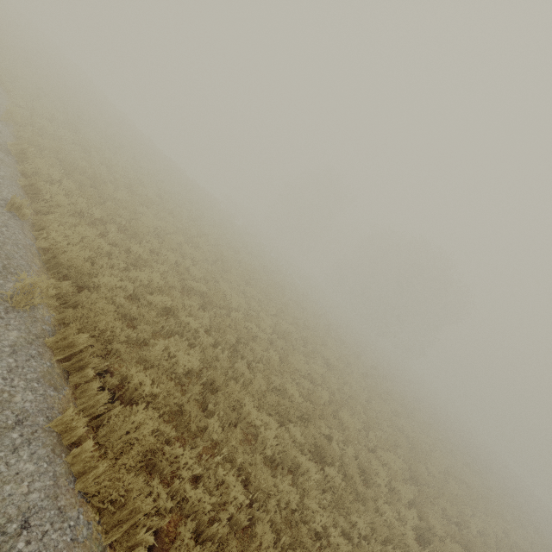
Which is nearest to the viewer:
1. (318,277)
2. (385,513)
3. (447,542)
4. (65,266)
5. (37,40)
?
(65,266)

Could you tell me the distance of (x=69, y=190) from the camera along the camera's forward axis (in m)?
8.37

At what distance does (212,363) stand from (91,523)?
4209 mm

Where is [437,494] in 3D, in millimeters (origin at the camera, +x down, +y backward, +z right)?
(8881, -11211, 6569)

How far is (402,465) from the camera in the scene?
10.4 metres

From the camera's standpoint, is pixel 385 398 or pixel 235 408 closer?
pixel 235 408

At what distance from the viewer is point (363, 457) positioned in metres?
8.89

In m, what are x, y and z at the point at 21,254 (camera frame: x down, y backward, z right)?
(-0.38, -4.93, -4.53)

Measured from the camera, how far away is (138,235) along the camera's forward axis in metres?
9.73

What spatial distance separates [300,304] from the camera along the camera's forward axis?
21984 millimetres

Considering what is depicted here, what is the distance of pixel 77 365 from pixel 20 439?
1.40 meters

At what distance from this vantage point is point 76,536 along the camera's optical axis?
2.73m

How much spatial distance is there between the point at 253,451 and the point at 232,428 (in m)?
0.73

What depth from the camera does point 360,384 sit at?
1577 cm

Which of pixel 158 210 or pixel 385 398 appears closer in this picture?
pixel 158 210

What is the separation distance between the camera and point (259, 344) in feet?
32.0

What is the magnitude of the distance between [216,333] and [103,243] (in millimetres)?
3884

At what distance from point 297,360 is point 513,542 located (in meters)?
15.3

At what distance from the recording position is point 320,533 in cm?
542

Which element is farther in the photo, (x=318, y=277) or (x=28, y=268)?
(x=318, y=277)

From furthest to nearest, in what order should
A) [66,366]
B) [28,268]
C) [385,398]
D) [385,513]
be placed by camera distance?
[385,398], [385,513], [28,268], [66,366]

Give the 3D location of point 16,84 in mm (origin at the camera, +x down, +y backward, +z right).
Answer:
(-8733, -12617, -11848)
